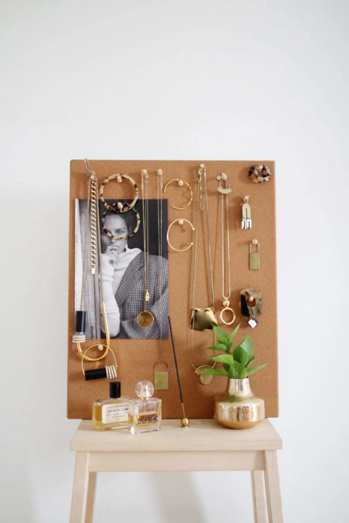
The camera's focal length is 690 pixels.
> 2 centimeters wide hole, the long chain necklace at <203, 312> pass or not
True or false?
false
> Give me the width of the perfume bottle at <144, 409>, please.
About 6 centimeters.
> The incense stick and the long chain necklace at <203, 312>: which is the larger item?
my pick is the long chain necklace
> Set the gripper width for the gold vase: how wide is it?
Roughly 10 centimeters.
